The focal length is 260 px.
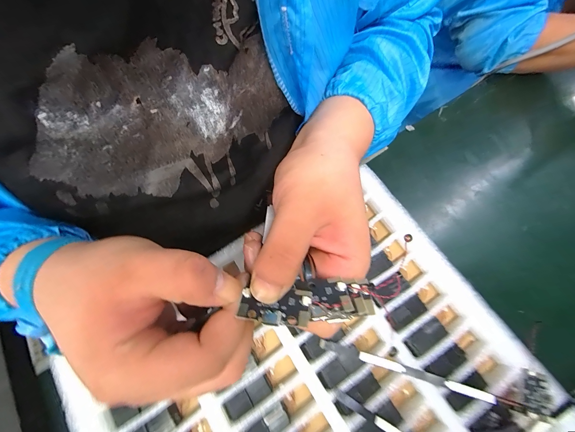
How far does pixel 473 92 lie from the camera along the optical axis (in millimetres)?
453

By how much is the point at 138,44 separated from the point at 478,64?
54.5 centimetres

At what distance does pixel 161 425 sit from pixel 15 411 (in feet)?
0.56

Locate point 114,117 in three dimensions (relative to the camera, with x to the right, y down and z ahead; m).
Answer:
(-0.109, -0.062, 0.164)

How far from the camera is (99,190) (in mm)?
191

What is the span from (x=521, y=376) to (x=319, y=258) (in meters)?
0.23

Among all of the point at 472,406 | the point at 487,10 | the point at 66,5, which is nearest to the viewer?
the point at 66,5

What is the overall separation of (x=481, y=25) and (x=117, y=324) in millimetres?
600

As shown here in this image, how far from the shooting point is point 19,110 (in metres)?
0.14

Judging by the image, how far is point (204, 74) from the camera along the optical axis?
6.43 inches

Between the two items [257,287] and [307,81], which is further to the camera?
[307,81]

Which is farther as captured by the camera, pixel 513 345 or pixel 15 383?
pixel 15 383

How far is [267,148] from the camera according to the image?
0.778ft

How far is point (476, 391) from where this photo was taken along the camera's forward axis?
0.705ft

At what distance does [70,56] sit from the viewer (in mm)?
131

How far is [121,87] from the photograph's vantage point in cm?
15.4

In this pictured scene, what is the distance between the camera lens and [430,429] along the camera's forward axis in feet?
0.71

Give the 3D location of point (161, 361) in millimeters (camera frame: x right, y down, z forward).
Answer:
(-55, 63, 113)

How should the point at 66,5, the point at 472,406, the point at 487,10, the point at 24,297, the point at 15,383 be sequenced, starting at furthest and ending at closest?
the point at 487,10 → the point at 15,383 → the point at 472,406 → the point at 24,297 → the point at 66,5

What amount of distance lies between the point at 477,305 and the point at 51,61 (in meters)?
0.36

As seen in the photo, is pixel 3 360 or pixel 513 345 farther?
pixel 3 360

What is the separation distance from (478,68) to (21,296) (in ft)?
2.15

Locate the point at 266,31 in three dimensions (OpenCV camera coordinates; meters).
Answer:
(-0.012, -0.112, 0.157)
